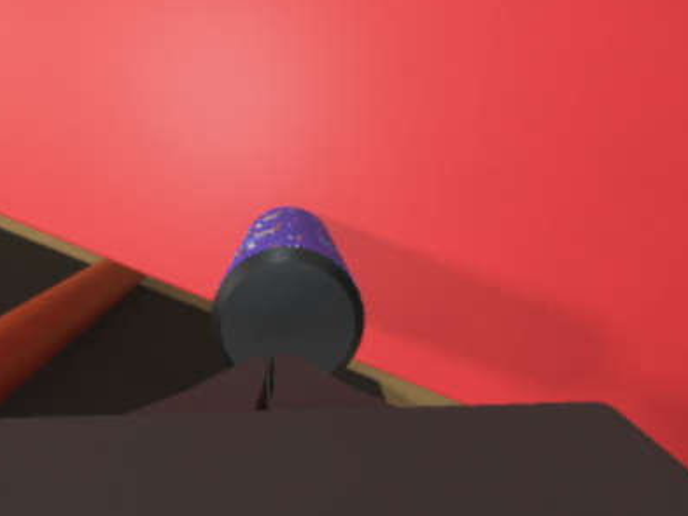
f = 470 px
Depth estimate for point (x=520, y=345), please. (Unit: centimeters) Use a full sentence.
In this image, the depth of point (x=520, y=345) is roughly 31.7 cm.
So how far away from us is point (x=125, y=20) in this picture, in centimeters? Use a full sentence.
The distance from the camera to point (x=125, y=20) is 25.1 cm.
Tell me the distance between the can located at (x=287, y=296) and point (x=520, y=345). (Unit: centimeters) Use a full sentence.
A string stretched from the can located at (x=287, y=296) to point (x=520, y=345) would measure 21.6 cm.
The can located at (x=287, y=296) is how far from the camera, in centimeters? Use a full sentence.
Seen from the camera, the can located at (x=287, y=296) lies at a depth of 15.4 cm.
